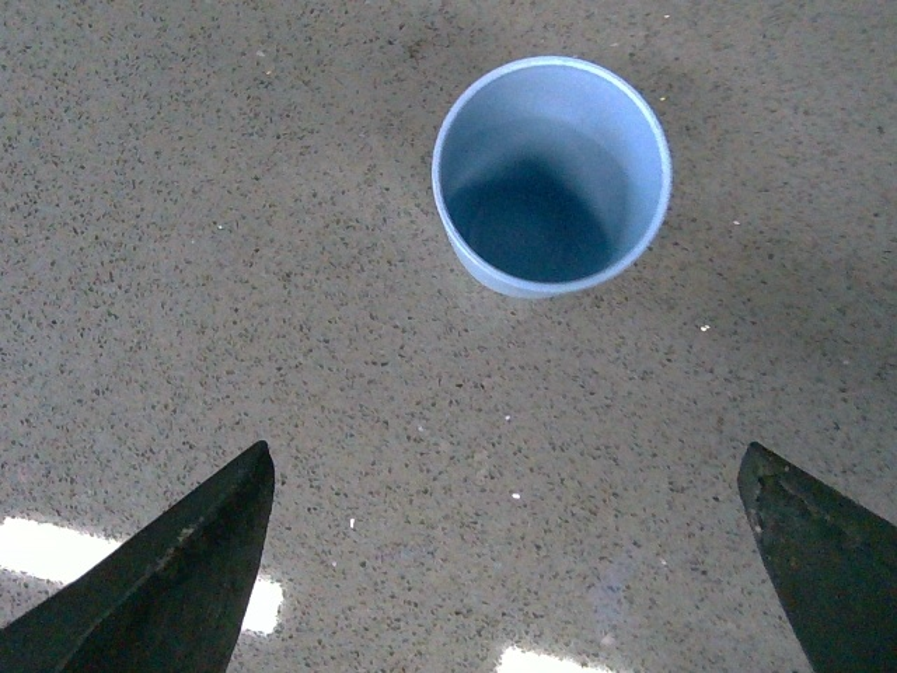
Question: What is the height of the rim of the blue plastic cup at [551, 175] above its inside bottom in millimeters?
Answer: 101 millimeters

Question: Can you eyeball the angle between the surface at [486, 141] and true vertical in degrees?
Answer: 3°

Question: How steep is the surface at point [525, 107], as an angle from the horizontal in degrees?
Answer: 87°

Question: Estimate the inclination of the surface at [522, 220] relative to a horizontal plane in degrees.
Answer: 1°

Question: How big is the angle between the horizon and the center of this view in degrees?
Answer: 84°

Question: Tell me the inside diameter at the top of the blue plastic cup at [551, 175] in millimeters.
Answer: 75 millimeters

